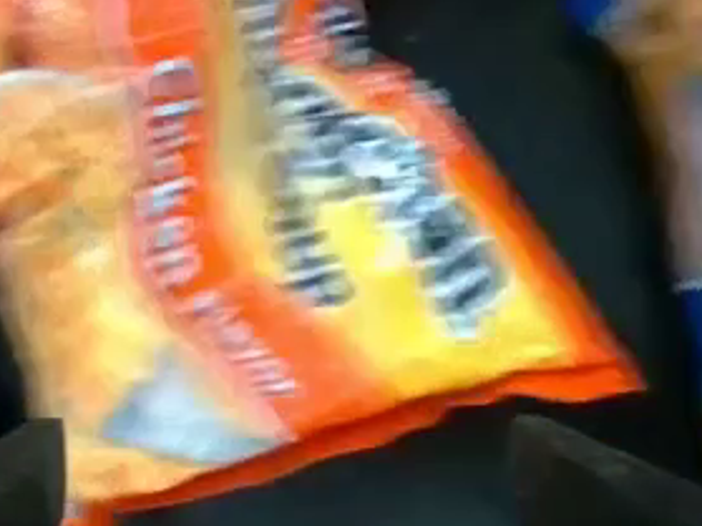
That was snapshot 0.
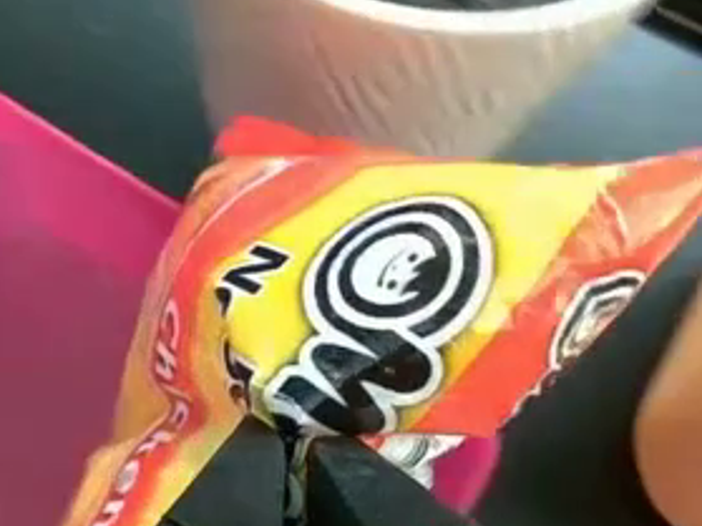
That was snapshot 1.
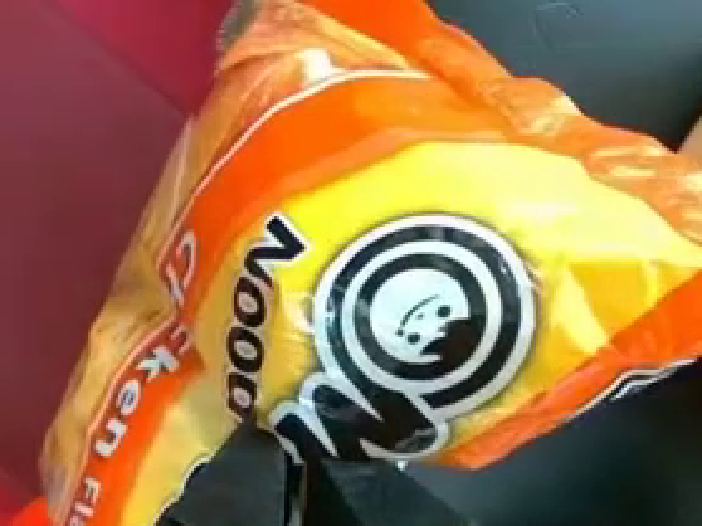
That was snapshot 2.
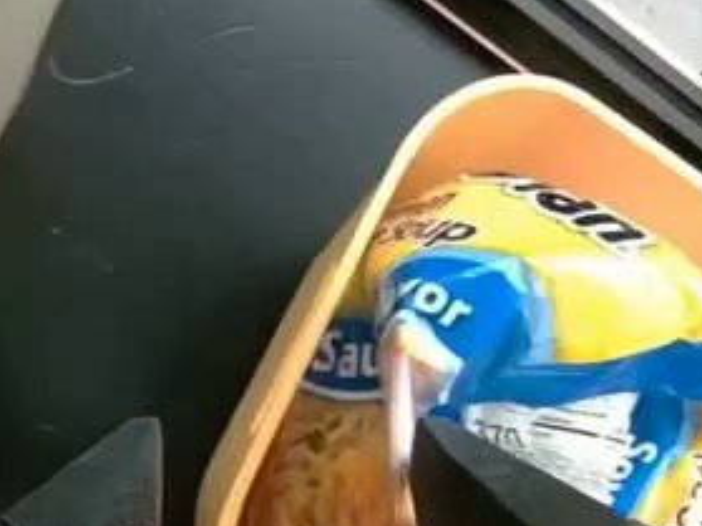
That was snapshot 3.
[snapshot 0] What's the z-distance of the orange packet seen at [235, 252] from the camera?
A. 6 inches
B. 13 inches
A. 6 inches
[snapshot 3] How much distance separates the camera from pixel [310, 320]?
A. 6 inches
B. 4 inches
A. 6 inches
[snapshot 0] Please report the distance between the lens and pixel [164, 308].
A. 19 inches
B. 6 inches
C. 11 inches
B. 6 inches
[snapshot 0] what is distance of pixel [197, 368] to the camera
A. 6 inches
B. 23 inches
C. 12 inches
A. 6 inches
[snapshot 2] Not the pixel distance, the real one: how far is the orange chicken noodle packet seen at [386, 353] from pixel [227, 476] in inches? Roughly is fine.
1 inch
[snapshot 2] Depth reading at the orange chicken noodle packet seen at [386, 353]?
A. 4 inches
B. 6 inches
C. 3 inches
A. 4 inches
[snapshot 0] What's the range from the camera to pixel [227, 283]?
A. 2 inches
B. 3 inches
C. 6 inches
C. 6 inches
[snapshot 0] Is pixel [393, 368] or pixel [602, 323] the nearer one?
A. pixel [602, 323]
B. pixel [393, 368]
B. pixel [393, 368]
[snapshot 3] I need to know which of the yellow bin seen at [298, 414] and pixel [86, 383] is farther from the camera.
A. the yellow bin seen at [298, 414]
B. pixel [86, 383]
B. pixel [86, 383]
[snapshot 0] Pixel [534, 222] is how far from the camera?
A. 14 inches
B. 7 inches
B. 7 inches
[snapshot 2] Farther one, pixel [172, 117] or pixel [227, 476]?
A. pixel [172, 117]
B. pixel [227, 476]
A. pixel [172, 117]
